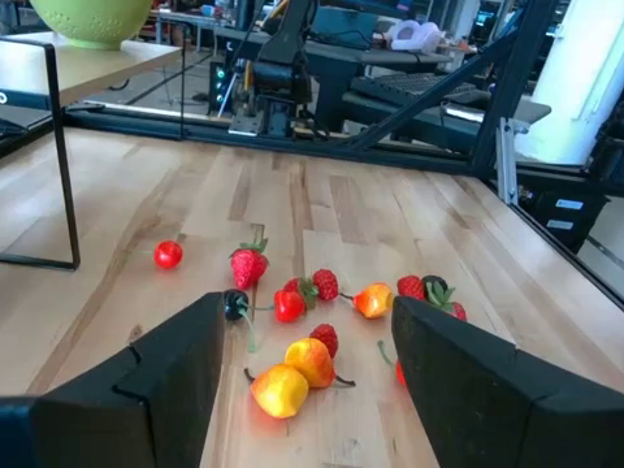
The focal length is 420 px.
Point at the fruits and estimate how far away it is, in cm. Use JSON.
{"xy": [294, 371], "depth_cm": 27.0}
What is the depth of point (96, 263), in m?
0.387
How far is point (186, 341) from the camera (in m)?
0.077
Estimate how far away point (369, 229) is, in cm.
51.6
